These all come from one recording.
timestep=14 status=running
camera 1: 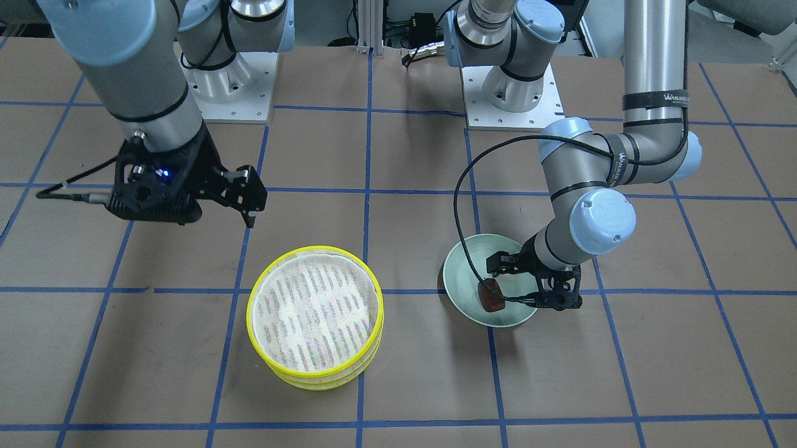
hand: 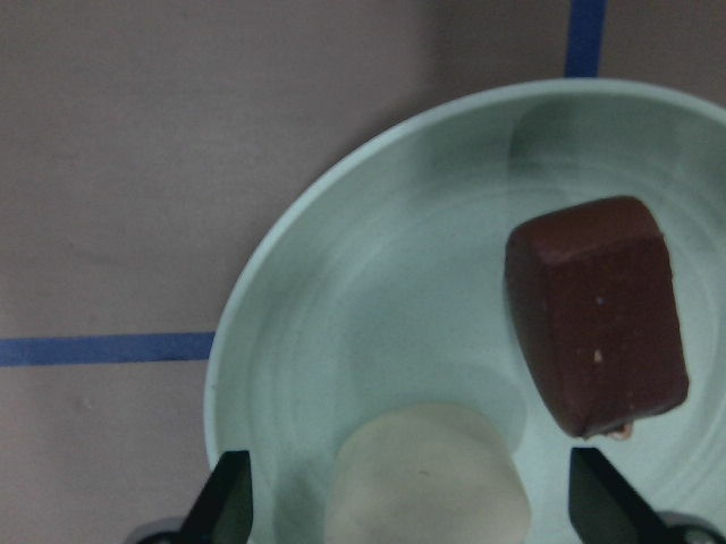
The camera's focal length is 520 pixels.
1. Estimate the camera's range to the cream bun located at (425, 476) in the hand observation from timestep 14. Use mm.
145 millimeters
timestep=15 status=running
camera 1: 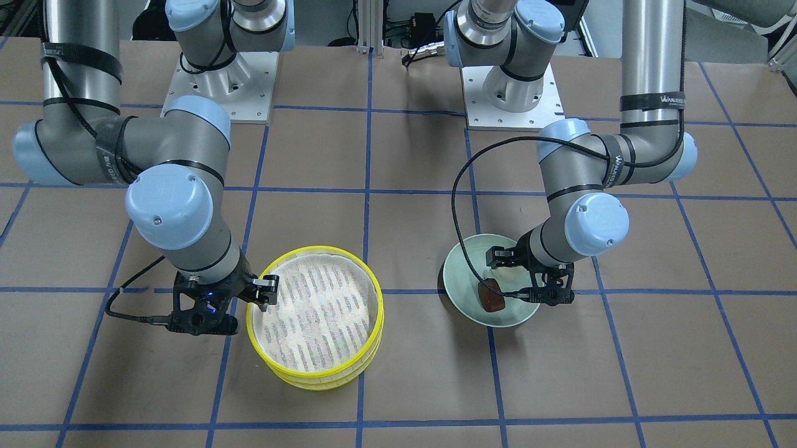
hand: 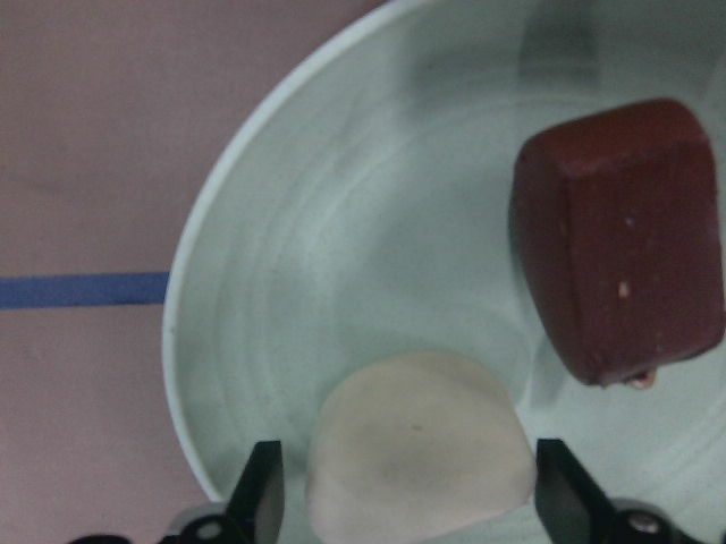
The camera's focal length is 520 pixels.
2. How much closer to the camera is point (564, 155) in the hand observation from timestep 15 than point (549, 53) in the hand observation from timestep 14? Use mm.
45 millimeters
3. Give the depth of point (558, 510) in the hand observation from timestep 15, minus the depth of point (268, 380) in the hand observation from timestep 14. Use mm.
-33 millimeters
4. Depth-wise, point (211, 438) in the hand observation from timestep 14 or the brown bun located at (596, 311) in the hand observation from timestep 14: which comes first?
the brown bun located at (596, 311) in the hand observation from timestep 14
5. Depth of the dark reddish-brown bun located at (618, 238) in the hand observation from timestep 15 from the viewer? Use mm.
104 millimeters
